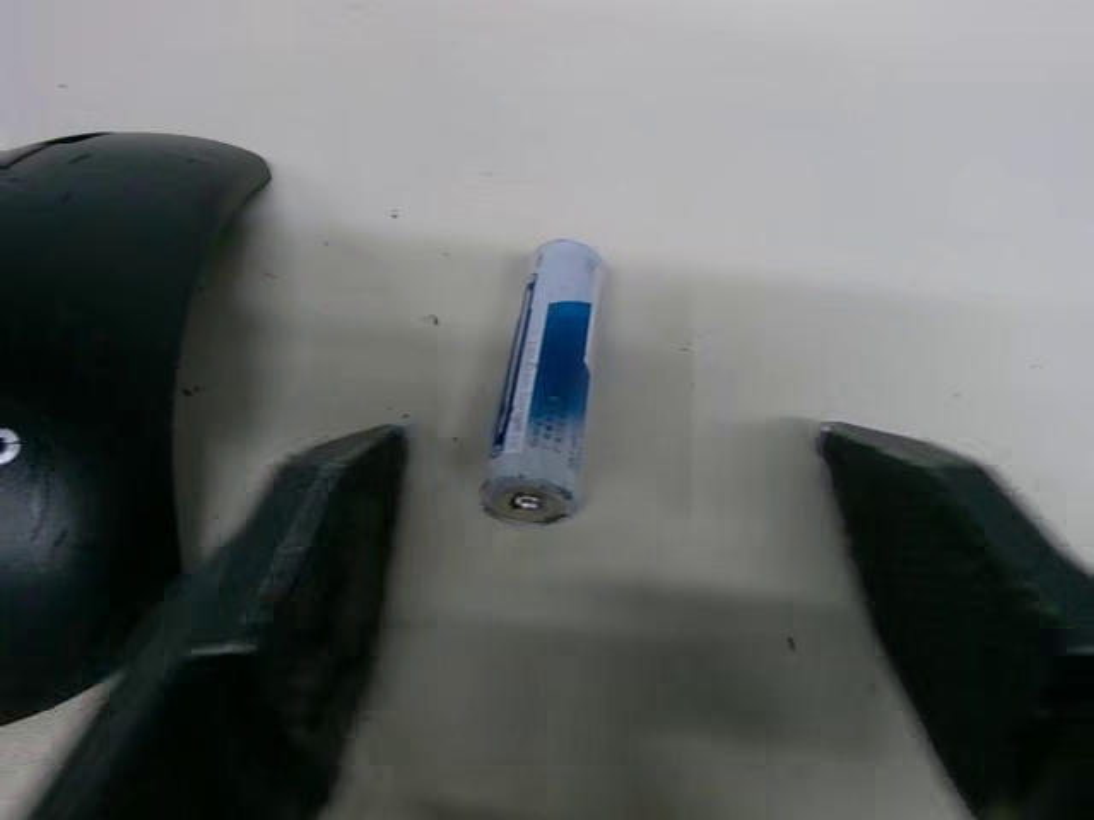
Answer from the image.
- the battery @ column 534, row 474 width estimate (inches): 0.5
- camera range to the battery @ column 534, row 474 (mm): 88
